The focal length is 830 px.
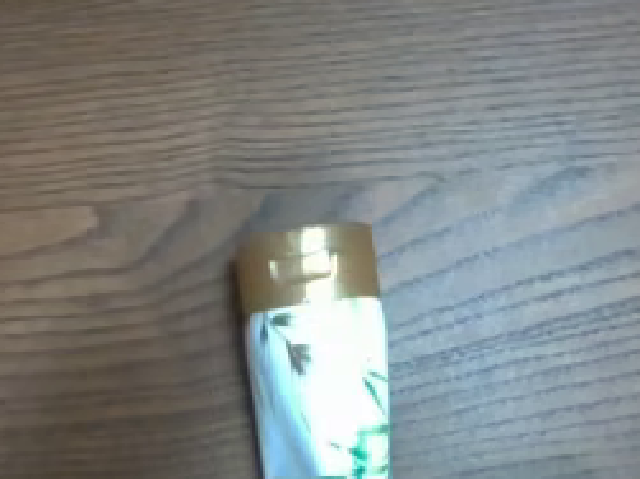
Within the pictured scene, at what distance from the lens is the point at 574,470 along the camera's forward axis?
304 millimetres

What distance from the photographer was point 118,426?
0.304 meters

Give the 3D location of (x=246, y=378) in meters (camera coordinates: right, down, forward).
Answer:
(-0.028, 0.052, 0.308)

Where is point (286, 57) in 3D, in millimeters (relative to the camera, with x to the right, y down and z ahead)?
(-14, -70, 329)

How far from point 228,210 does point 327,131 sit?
48mm

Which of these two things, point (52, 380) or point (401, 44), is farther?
point (401, 44)

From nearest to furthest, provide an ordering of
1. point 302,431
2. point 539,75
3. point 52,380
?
point 302,431
point 52,380
point 539,75

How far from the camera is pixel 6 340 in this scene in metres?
0.309

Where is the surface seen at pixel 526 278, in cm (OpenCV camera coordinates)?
(7.6, 1.5, 31.5)

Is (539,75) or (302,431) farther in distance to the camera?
(539,75)

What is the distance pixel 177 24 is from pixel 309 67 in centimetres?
5.5

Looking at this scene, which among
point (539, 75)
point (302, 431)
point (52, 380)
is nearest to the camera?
point (302, 431)

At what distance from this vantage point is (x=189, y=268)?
0.315 meters

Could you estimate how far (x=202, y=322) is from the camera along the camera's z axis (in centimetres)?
31.1

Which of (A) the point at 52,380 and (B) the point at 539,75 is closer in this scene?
(A) the point at 52,380

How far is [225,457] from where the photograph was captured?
0.303m

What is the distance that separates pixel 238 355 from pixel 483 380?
0.091 meters

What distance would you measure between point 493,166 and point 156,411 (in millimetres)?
157

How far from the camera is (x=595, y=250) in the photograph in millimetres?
317

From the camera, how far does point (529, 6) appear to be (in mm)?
333

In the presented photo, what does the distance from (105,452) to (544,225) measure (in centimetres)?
18.6

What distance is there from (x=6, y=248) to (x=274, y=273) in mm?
117

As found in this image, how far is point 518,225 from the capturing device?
319mm
